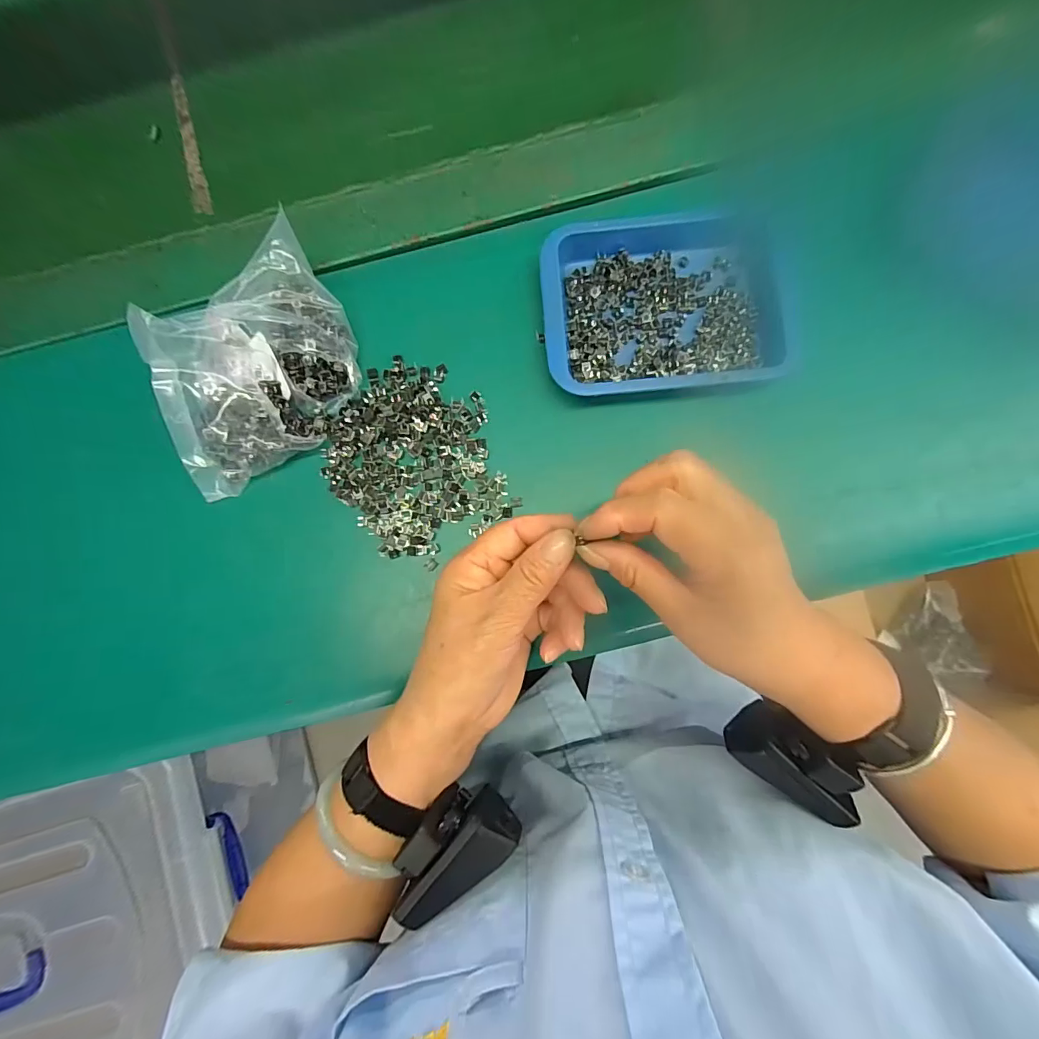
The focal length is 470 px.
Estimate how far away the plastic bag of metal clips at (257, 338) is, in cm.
28.8
